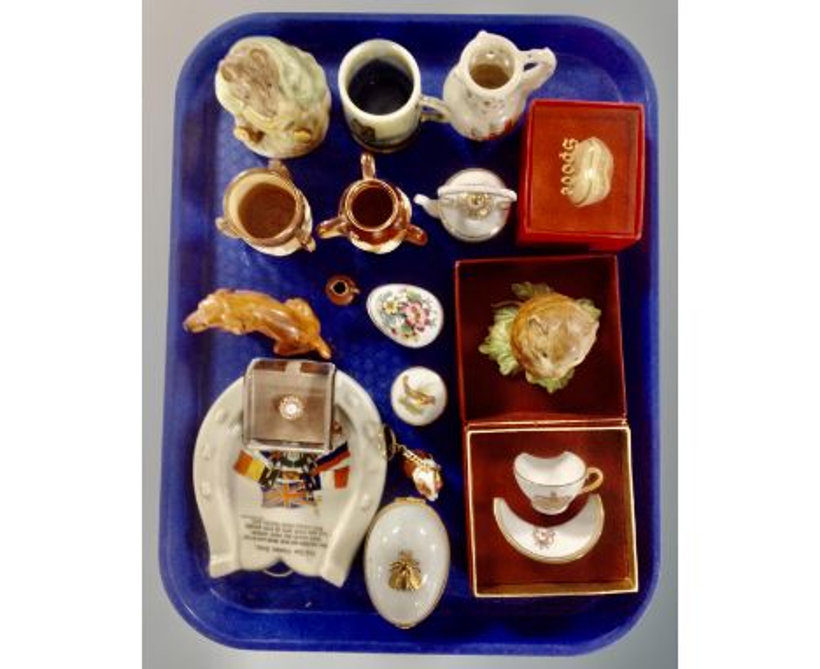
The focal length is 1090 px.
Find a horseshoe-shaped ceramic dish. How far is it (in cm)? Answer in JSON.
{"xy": [260, 522], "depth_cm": 74.2}
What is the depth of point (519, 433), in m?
0.703
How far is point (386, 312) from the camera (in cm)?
71.8
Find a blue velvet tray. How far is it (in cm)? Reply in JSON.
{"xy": [370, 351], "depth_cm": 74.7}
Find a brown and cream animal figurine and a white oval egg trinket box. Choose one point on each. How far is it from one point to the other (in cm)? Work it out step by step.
Brown and cream animal figurine: at (261, 319), depth ≈ 68.0 cm
White oval egg trinket box: at (407, 561), depth ≈ 69.5 cm
Offset across the image ≈ 17.8 cm
Depth offset = 69.5 - 68.0 = 1.5 cm
Straight-line distance = √(offset across the image² + depth offset²) = √(17.8² + 1.5²) = 17.9 cm
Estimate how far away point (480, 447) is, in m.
0.706
